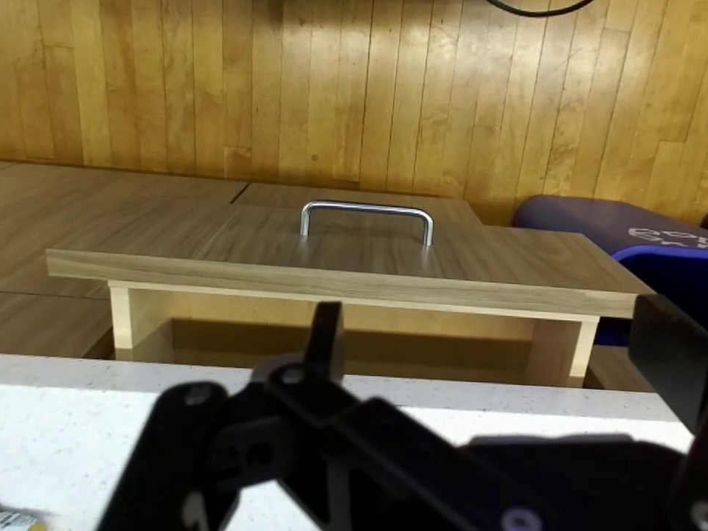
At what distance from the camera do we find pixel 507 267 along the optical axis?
411mm

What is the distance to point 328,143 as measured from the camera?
113.8 centimetres

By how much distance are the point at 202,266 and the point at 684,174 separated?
1.144 meters

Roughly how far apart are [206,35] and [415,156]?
480 mm

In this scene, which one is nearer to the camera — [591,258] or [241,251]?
[241,251]

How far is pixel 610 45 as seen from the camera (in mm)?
1061

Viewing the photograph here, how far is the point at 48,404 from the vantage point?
1.188ft

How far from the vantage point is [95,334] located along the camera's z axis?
1.594 ft

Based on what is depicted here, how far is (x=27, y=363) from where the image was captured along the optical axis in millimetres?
381

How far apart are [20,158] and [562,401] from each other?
1.196 meters

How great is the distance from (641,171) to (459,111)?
425 mm

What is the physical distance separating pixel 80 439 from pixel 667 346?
0.366 m

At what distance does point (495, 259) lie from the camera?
0.424m

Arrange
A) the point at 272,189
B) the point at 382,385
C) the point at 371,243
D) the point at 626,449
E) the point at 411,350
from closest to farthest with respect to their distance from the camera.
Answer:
the point at 626,449
the point at 382,385
the point at 371,243
the point at 411,350
the point at 272,189

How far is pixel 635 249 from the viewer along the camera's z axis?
2.355 ft

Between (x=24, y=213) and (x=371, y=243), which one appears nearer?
(x=371, y=243)

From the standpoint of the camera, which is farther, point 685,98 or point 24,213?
point 685,98

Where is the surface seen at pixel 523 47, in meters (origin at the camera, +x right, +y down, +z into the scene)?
(0.343, -0.442, 1.068)

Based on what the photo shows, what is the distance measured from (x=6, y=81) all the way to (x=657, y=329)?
1.300 meters

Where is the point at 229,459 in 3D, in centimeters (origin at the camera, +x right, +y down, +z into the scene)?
(-2.4, 3.8, 10.7)

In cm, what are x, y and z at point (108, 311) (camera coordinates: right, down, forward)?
(-23.3, 4.4, 52.9)

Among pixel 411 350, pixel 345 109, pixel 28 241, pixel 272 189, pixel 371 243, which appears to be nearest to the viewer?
pixel 371 243

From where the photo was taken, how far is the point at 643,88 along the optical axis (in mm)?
1085
